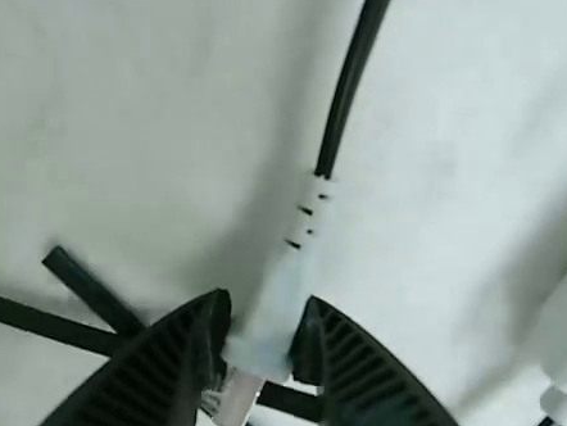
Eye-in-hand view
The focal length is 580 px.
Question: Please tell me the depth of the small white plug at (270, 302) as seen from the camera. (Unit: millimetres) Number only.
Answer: 121

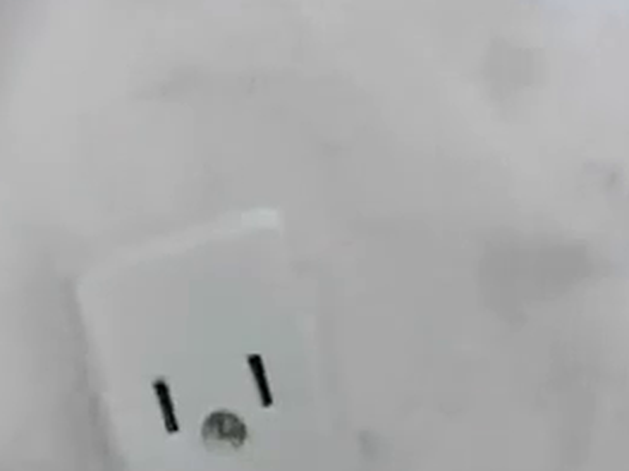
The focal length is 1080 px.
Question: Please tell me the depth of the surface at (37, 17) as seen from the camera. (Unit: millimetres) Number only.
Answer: 132

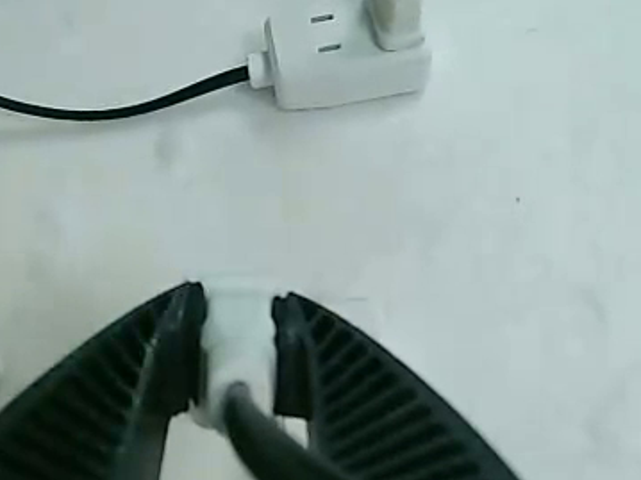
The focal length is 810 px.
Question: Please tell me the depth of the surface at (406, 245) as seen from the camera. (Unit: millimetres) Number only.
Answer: 240

